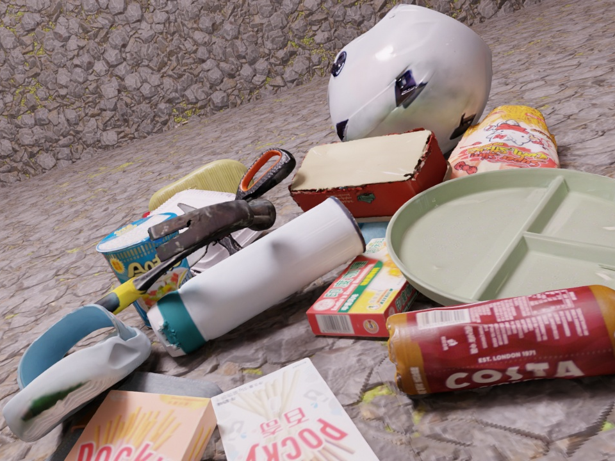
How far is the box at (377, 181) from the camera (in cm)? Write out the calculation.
Edges: (289, 192), (447, 167)
Actual span parallel to the image plane ≈ 18.4 cm
Span in the image = √((447 - 289)² + (192 - 167)²) = 160 px
Focal length ≈ 590 px
Depth = focal length × actual span / span in the image = 590 × 18.4 / 160 = 67.8 cm
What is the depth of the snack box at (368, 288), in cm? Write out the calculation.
Edges: (387, 250), (313, 332)
Actual span parallel to the image plane ≈ 10.6 cm
Span in the image = √((387 - 313)² + (332 - 250)²) = 110 px
Depth = focal length × actual span / span in the image = 590 × 10.6 / 110 = 56.9 cm
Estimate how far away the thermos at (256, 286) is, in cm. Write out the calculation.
Edges: (157, 336), (355, 220)
Actual span parallel to the image plane ≈ 23.1 cm
Span in the image = √((355 - 157)² + (336 - 220)²) = 229 px
Depth = focal length × actual span / span in the image = 590 × 23.1 / 229 = 59.5 cm
